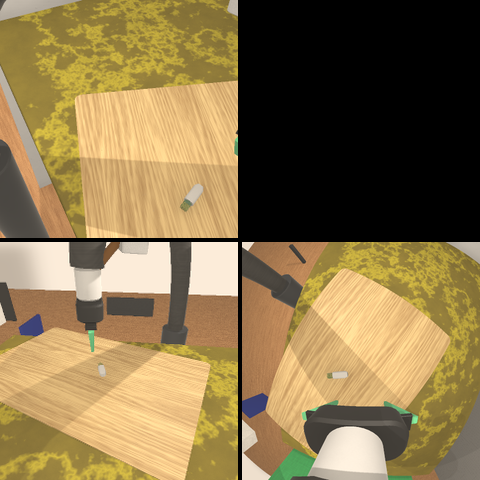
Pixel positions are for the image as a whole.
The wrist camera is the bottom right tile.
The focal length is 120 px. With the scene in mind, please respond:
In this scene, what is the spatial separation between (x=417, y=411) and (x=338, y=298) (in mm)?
362

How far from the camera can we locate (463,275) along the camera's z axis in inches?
8.90

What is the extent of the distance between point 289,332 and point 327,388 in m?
0.193

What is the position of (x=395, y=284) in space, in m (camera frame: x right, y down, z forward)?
(0.088, -0.199, 0.258)

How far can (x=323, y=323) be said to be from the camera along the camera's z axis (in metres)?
0.281

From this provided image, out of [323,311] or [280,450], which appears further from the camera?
[280,450]

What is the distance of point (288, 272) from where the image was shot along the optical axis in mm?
1195

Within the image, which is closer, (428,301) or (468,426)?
(428,301)

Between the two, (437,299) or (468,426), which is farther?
(468,426)

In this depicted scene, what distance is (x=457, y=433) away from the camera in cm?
26.6

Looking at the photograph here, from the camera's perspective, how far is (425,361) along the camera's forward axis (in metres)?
0.264

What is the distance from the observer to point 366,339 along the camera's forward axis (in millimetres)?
274

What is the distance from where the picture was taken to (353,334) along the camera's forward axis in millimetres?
276

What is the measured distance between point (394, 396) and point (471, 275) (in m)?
0.520

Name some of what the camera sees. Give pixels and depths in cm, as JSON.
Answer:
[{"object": "plug", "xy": [338, 375], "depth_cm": 27.2}]

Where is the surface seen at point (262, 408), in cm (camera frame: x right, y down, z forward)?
(-125.6, 59.1, 106.0)

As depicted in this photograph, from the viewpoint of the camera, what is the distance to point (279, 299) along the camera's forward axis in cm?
28.6

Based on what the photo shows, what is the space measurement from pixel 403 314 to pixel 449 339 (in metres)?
0.142
